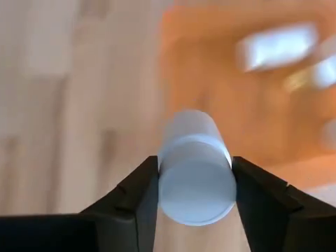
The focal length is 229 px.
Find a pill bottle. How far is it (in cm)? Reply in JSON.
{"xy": [195, 172], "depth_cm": 9.0}
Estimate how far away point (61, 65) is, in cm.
23.8
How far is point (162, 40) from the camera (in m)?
0.25
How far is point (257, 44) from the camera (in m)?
0.23
